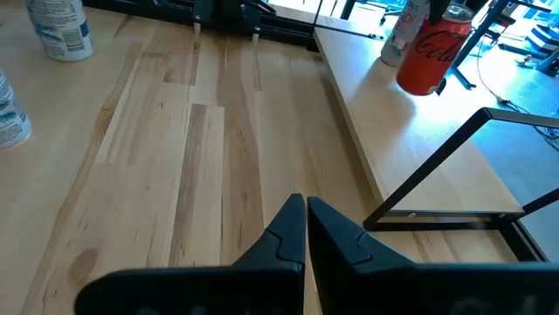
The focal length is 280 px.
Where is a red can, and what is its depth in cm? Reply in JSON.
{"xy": [425, 52], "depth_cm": 39.6}
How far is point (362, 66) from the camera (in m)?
0.485
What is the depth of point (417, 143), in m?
0.381
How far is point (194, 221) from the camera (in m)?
0.278
